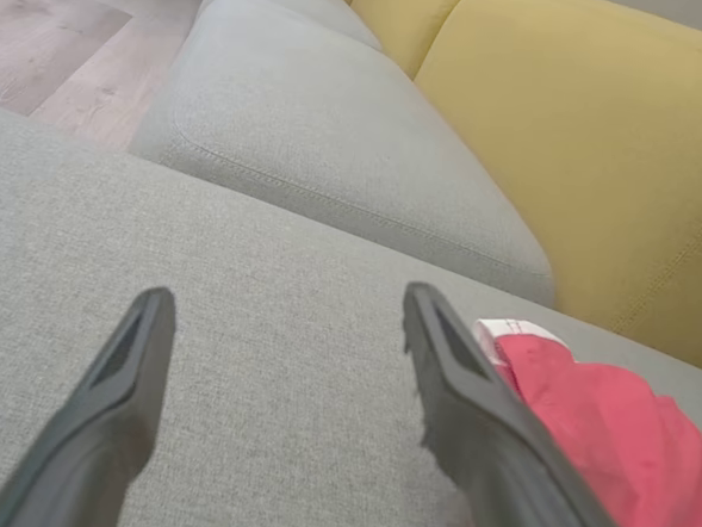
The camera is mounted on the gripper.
Question: Is the point at (141, 55) nearer to the point the photo was taken from than the point at (650, 526)? True or false?
Answer: false

Question: Is the point at (8, 320) nearer to the point the photo was taken from than the point at (175, 221)? True or false?
Answer: true

Question: Is the point at (422, 475) nearer to the point the photo was taken from than the point at (209, 54)? True or false?
Answer: true

Question: How far is the point at (422, 475) away from the point at (175, 221)? A rough figure will do.
Answer: about 220 millimeters

Question: Report the depth value at the point at (442, 51). A rough figure will do.
Answer: about 1528 millimeters

Question: The point at (141, 55) to the point at (650, 526), how far? A rough figure will do.
Answer: about 1923 millimeters

